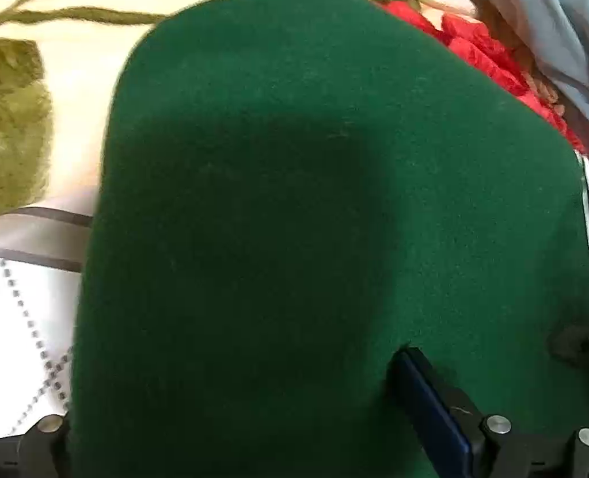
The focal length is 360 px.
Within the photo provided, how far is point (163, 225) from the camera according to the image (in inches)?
3.29

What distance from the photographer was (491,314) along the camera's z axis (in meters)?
0.12

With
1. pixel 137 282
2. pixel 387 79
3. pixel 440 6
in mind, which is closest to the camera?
pixel 137 282

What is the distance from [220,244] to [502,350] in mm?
117

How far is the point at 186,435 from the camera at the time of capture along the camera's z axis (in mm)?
73

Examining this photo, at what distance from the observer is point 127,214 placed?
8.3cm

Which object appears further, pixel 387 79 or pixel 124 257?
pixel 387 79

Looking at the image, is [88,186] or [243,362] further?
[88,186]

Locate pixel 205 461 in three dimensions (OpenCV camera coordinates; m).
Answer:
(-0.021, 0.055, 0.073)

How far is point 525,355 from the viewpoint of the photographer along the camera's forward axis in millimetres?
125

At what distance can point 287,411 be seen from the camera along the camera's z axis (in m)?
0.09

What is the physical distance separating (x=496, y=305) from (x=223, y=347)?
0.350ft

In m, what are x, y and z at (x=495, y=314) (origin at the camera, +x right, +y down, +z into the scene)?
(0.081, 0.030, 0.122)

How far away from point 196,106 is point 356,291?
7.0 cm

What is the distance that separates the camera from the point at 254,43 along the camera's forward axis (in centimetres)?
10.4

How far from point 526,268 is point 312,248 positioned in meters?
0.11

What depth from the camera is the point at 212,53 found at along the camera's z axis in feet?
0.33

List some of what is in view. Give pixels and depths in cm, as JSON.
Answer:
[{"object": "folded dark green garment", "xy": [295, 208], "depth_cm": 9.5}]
